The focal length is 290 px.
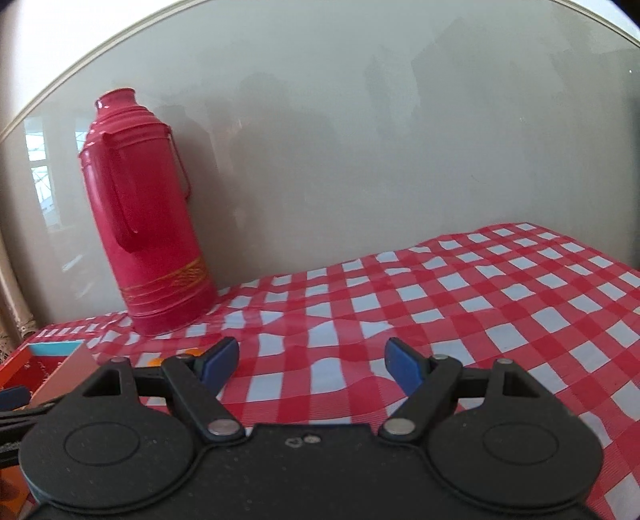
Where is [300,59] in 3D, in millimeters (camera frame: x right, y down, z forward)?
(-18, -313, 362)

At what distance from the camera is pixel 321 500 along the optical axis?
0.038 meters

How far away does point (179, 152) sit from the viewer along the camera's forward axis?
0.406 m

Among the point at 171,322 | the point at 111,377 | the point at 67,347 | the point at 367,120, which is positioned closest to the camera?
the point at 111,377

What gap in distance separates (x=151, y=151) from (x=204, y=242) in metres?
0.183

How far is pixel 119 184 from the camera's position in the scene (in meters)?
0.277

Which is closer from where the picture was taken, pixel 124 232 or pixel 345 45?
pixel 124 232

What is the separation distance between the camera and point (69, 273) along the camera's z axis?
1.559 ft

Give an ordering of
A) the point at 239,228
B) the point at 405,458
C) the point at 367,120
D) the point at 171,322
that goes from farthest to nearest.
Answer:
the point at 239,228 > the point at 367,120 > the point at 171,322 > the point at 405,458

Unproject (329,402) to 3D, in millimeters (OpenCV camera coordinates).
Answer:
(11, 92, 193)

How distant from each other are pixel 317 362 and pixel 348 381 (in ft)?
0.126

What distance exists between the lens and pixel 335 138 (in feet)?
1.325

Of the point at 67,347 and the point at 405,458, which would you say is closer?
the point at 405,458

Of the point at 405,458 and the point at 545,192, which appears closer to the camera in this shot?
the point at 405,458

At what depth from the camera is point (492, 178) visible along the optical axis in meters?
0.415

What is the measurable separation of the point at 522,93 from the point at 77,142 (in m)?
0.816

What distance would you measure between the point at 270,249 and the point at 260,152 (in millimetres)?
150

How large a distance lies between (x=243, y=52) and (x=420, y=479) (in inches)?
19.67

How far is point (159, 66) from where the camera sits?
0.355 metres

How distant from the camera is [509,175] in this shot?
41.1 cm

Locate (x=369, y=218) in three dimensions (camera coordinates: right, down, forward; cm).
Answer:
(8.7, -7.9, 44.2)

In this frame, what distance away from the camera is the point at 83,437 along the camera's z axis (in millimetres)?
41

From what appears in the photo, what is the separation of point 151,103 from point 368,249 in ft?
1.408
